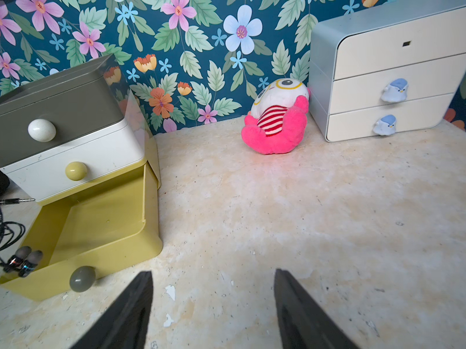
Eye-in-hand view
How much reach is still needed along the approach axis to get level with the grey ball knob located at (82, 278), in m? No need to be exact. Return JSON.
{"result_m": 0.10}
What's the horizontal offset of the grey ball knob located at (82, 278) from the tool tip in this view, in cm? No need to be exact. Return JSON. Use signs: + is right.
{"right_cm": -16}
